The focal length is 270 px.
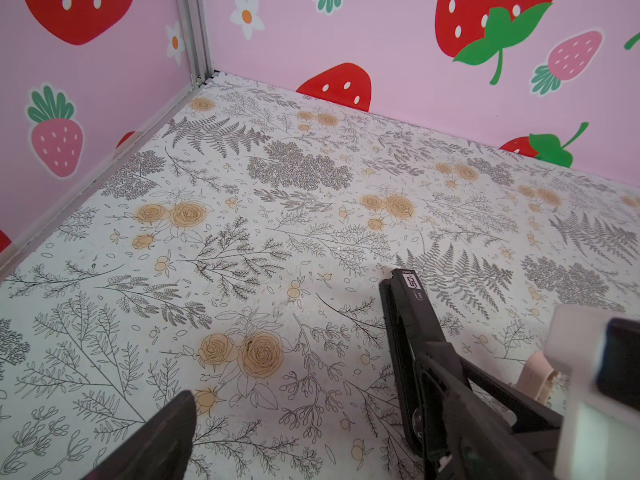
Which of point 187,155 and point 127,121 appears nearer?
point 187,155

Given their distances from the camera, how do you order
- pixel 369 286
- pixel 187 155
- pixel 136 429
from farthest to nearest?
pixel 187 155, pixel 369 286, pixel 136 429

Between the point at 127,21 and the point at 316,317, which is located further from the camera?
the point at 127,21

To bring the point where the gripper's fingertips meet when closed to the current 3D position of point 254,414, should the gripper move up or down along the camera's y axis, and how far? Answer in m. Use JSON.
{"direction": "down", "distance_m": 0.077}

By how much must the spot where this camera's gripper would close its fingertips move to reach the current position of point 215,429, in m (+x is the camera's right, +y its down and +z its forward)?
(-0.081, 0.082, 0.110)

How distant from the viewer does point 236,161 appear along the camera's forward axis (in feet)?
1.295

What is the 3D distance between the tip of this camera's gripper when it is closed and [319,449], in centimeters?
14.9

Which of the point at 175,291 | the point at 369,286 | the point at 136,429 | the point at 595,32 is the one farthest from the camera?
the point at 595,32

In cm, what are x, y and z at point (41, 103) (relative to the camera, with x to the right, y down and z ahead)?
(-31.3, -14.4, 31.1)

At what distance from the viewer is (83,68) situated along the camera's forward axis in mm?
351

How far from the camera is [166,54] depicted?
492 millimetres

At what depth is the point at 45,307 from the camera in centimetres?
23.7

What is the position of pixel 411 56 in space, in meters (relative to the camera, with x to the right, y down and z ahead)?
(0.167, -0.312, 0.501)

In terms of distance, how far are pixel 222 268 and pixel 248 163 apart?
0.171m

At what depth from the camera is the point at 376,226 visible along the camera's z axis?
359mm

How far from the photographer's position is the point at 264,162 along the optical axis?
403 millimetres

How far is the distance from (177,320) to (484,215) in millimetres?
427

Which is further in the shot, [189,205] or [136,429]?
[189,205]

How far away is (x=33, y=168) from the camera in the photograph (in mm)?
314

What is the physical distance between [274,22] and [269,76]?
3.44 inches

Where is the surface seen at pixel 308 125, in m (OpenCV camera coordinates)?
(-0.020, -0.189, 0.484)

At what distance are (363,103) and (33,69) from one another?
49.4cm

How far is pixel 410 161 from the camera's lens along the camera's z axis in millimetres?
463

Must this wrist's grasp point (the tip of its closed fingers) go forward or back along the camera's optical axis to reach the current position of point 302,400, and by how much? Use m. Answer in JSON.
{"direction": "forward", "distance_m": 0.131}

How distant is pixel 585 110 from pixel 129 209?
29.82 inches

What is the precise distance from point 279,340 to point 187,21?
0.567 meters

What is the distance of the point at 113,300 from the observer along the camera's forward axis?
0.820 ft
